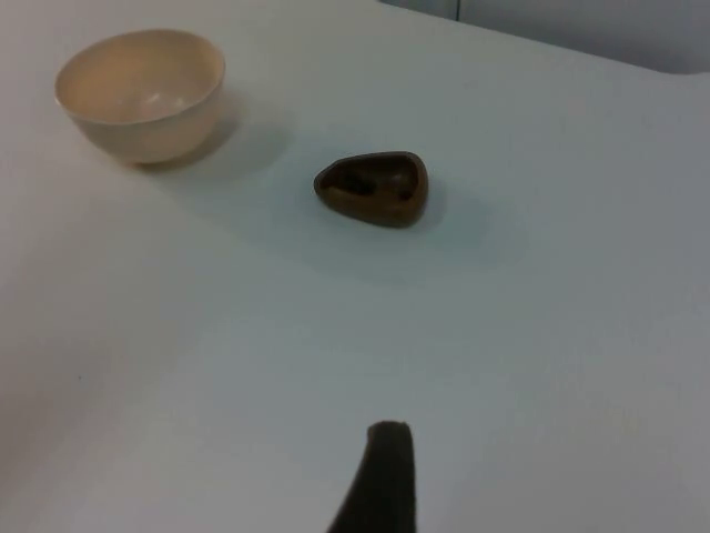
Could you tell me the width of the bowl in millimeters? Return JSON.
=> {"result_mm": 138}
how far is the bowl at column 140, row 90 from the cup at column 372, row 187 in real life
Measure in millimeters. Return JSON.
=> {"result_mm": 256}
